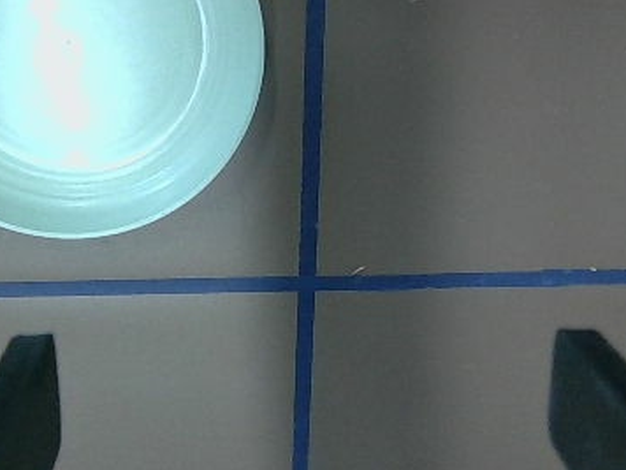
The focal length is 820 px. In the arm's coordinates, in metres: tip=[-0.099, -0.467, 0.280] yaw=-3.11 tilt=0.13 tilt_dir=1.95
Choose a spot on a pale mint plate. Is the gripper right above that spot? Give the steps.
Pale mint plate: pixel (57, 14)
Where the gripper would land: (254, 54)
Offset right in the image: about -0.097 m
Offset up in the image: about 0.020 m
Image right, in the arm's axes = (cos(yaw), sin(yaw)) = (cos(-3.11), sin(-3.11)) = (-1.000, -0.032)
Image up, in the arm's axes = (-sin(yaw), cos(yaw)) = (0.032, -1.000)
Move = offset right * image right + offset up * image up = -0.097 * (-1.000, -0.032) + 0.020 * (0.032, -1.000) = (0.098, -0.017) m
Target = tip + move = (-0.099, -0.467) + (0.098, -0.017) = (-0.001, -0.484) m
Distance to move = sqrt(0.098^2 + (-0.017)^2) = 0.099 m
Lined up (within 0.02 m)? 0.099 >= 0.02, so no
